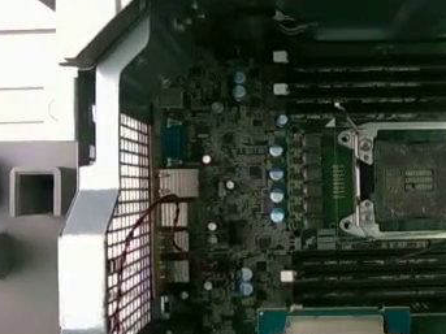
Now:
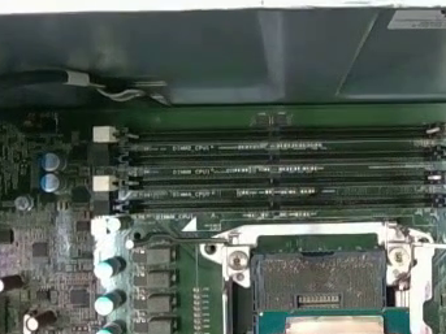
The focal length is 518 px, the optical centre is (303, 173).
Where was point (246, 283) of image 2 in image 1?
[370, 162]
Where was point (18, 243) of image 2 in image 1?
[212, 135]
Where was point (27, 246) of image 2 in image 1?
[219, 136]
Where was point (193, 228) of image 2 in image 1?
[332, 124]
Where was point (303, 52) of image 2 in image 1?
out of view
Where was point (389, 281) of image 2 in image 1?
out of view
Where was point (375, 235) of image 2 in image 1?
out of view
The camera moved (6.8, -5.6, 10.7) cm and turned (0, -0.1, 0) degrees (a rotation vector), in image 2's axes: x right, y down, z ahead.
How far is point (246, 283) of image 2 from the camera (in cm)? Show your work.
Match in image 1: (370, 162)
Lens distortion: small
With the camera's turn undone = (370, 162) rotated by (0, 0.1, 0) degrees = (371, 162)
Parallax in x = 371 - 246 = 125 px
Pixels from centre = 371 - 303 = 68 px
Depth = (focal length * move right - pixels from centre * move ahead) / parallax = (518 * 6.8 - 68 * 10.7) / 125 = (3522.4 - 727.6) / 125 = 2794.8 / 125 = 22.4 cm
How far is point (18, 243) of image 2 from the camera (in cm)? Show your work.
Match in image 1: (212, 135)
Lens distortion: small
With the camera's turn undone = (212, 135) rotated by (0, 0.1, 0) degrees = (213, 135)
Parallax in x = 213 - 18 = 195 px
Pixels from centre = 213 - 303 = -90 px
Depth = (focal length * move right - pixels from centre * move ahead) / parallax = (518 * 6.8 - (-90) * 10.7) / 195 = (3522.4 - (-963)) / 195 = 4485.4 / 195 = 23.0 cm
